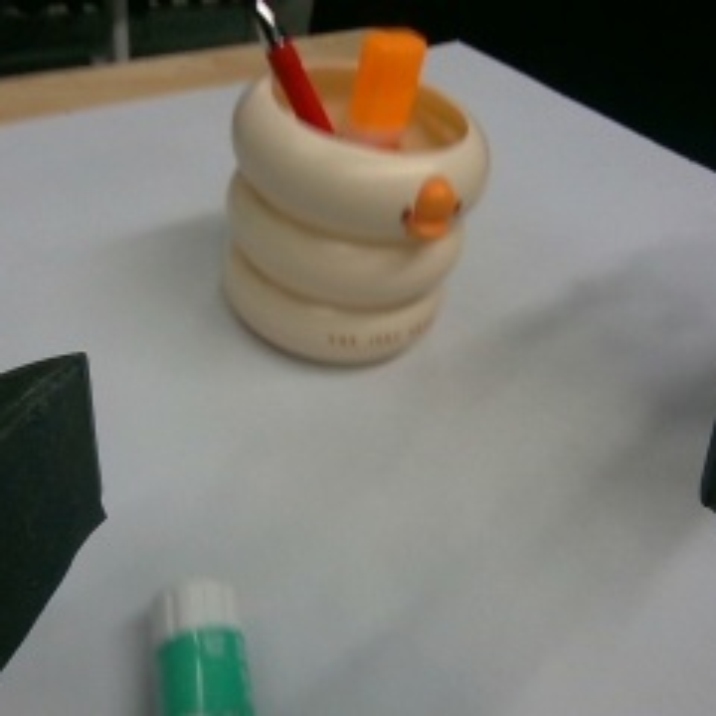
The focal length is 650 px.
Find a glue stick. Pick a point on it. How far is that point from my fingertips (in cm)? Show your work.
Where the fingertips would meet: at (394, 401), depth ~ 11.4 cm
Glue stick: at (204, 657), depth ~ 16.7 cm
Ahead = object depth - fingertip depth = 16.7 - 11.4 = 5.3 cm
Right of the fingertips ~ -4.5 cm
Down from the fingertips ~ 7.0 cm
Straight-line distance = sqrt(ahead**2 + right**2 + down**2) = sqrt(5.3**2 + (-4.5)**2 + 7.0**2) = 9.9 cm
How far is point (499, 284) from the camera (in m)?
0.355
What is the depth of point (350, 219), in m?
0.229
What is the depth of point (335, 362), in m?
0.280
